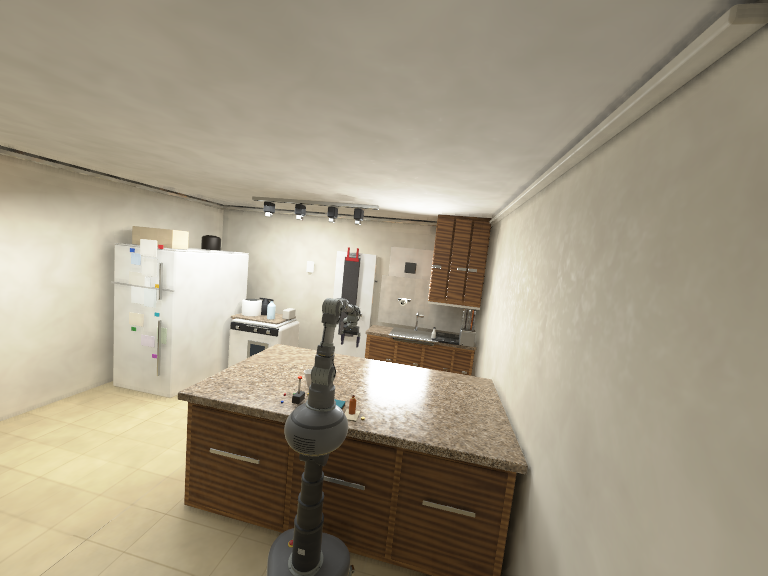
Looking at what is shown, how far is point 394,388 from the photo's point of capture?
2.613 metres

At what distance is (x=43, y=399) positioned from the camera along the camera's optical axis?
133.22 inches

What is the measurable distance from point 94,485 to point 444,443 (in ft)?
9.171

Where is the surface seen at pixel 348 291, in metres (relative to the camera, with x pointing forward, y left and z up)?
(5.206, 0.609, -0.060)

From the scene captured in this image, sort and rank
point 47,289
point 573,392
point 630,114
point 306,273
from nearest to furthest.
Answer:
point 630,114
point 573,392
point 47,289
point 306,273

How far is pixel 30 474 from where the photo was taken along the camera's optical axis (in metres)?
2.458

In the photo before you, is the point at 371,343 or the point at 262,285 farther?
the point at 262,285

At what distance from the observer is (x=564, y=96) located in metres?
1.146

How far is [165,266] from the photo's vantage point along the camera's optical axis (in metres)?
3.649

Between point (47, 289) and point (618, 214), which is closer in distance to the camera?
point (618, 214)

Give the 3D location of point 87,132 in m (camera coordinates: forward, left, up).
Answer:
(2.178, 2.126, 1.115)

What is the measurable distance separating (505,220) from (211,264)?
385.4 centimetres

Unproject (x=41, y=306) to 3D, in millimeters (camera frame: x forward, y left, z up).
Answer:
(3271, 3689, -199)

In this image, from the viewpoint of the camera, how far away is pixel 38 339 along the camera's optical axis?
3.279m

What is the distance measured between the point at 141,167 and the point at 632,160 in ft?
13.428

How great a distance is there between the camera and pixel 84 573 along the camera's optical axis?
1.796 m

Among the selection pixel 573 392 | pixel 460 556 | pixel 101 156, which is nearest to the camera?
pixel 573 392

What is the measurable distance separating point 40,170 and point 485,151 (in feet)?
14.349

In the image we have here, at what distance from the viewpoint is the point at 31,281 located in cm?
316.6

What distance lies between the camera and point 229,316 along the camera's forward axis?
468.4 cm

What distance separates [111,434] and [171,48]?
360.6cm

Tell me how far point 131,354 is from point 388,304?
3.592 m

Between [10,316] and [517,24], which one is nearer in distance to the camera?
[517,24]
